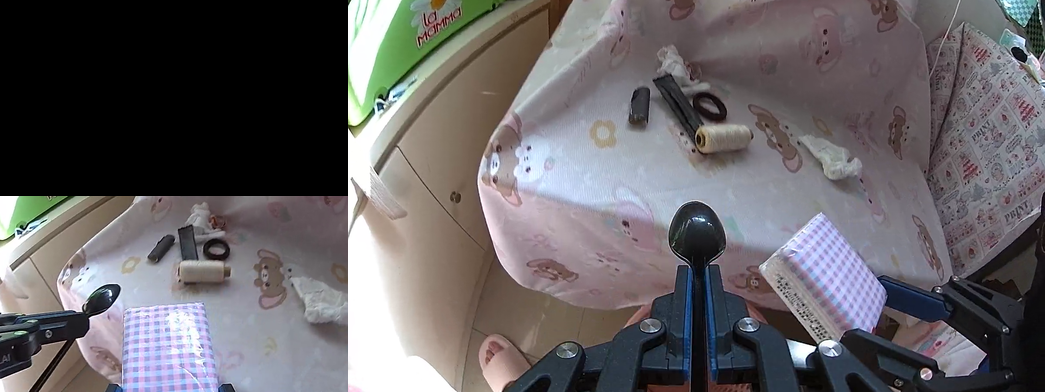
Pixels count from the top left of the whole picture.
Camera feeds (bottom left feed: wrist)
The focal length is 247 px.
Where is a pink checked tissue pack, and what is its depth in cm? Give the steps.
Location: (168, 356)
Opposite edges: (122, 362), (213, 356)
Size in the image = sqrt((213 - 122)**2 + (362 - 356)**2) = 91 px
True size ~ 4.9 cm
Distance = focal length * true size / size in the image = 247 * 4.9 / 91 = 13.3 cm
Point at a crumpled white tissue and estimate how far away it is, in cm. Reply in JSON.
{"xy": [325, 304], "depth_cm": 19.3}
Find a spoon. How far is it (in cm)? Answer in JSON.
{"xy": [102, 298], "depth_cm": 19.1}
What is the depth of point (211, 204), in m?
0.333
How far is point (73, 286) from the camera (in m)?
0.311
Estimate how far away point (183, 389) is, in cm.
11.6
